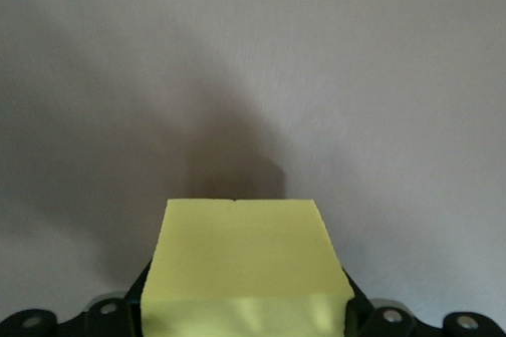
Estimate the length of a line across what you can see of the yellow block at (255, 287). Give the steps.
Real size ≈ 6.1 cm
Edge pixels: (145, 287), (349, 287)
Size in the image = 349 − 145 = 204 px
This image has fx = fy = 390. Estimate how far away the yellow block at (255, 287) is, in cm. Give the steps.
Depth = focal length × real size / size in the image = 390 × 6.1 / 204 = 11.7 cm
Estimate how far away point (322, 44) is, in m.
0.168
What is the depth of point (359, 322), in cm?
11.0
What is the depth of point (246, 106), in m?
0.168
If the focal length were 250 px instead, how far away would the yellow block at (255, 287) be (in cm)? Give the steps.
Depth = focal length × real size / size in the image = 250 × 6.1 / 204 = 7.5 cm
